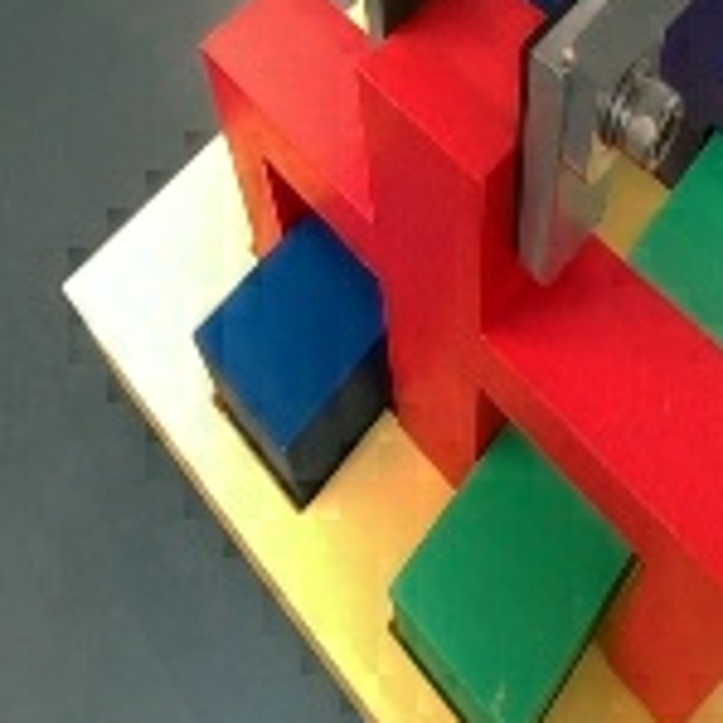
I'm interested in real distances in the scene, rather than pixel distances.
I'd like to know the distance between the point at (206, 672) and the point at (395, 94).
16.9cm.
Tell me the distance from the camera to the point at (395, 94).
13.4cm.
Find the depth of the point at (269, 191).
20.4cm.
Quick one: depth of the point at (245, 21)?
19.9cm.
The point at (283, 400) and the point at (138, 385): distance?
5.9cm.
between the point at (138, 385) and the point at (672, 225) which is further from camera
The point at (138, 385).
